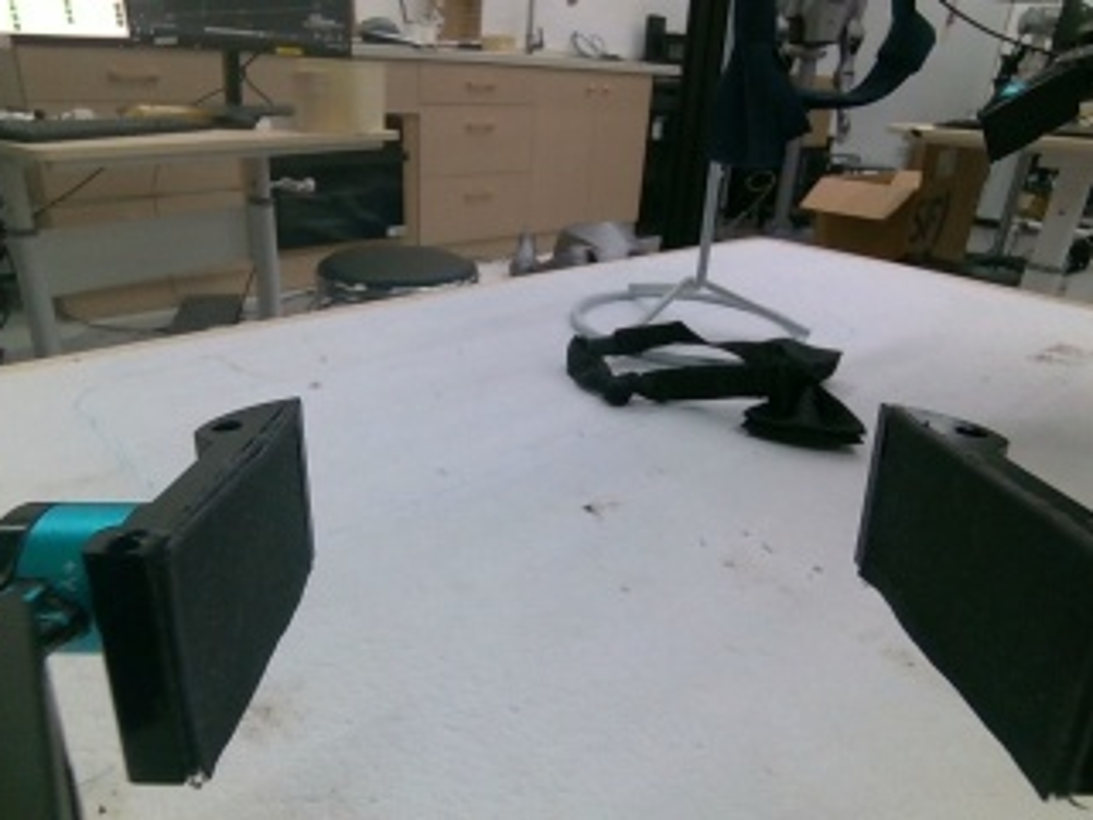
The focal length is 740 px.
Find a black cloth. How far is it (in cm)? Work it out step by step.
Pixel: (780, 367)
Edges: (570, 359), (833, 397)
Span in the image = √((833 − 570)² + (397 − 359)²) = 266 px
Real span ≈ 12.1 cm
Depth = focal length × real span / span in the image = 740 × 12.1 / 266 = 33.7 cm
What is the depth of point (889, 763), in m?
0.163
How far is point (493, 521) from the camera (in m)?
0.247
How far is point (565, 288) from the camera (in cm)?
51.3
